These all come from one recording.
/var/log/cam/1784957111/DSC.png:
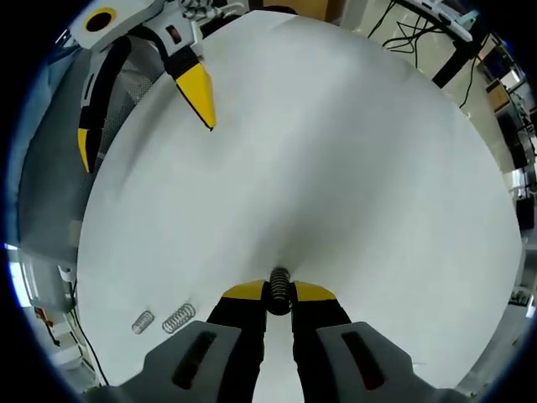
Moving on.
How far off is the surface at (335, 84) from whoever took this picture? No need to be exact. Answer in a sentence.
Its depth is about 16cm.

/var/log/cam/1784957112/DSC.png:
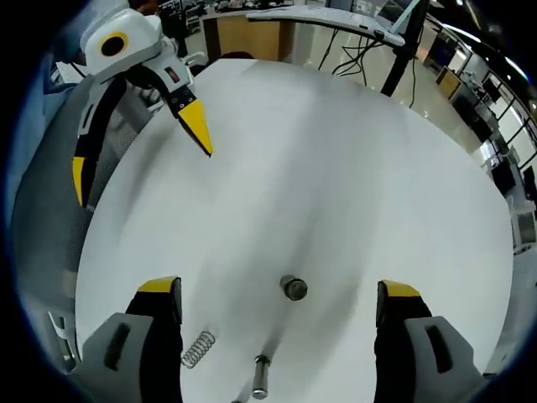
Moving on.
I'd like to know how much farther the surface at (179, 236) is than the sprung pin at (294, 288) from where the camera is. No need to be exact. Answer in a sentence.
The gap is 7cm.

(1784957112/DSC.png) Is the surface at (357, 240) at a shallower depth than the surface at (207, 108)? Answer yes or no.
Yes

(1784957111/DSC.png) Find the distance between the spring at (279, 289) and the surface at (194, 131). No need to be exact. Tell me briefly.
~17cm

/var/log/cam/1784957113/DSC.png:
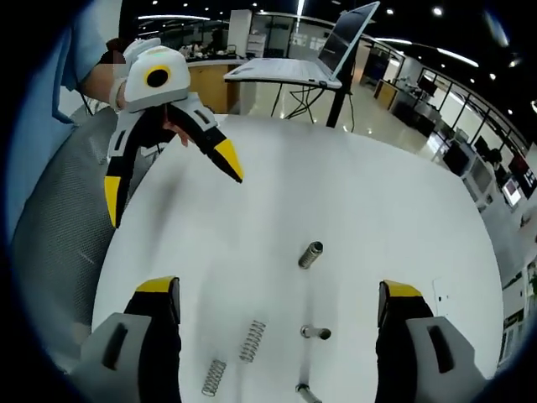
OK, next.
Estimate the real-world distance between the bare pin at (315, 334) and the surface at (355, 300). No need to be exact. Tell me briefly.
Looks like 9cm.

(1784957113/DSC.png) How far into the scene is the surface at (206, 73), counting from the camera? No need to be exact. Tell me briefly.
146cm or so.

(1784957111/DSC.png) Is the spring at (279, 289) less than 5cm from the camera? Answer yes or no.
No

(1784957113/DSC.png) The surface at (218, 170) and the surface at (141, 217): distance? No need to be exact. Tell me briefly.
16cm or so.

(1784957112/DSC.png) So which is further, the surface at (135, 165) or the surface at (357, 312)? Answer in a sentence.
The farther one is the surface at (135, 165).

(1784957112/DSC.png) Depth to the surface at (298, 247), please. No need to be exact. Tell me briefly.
Roughly 17cm.

